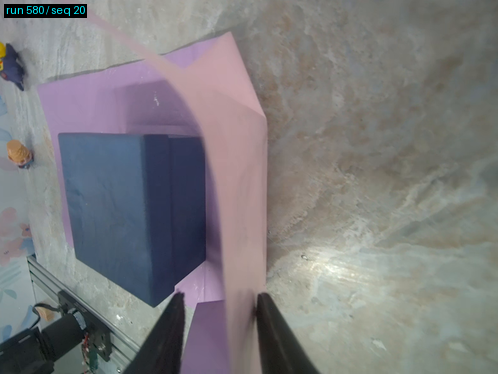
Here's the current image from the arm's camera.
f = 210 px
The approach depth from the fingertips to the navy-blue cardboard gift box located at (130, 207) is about 8.3 cm.
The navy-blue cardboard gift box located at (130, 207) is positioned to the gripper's left.
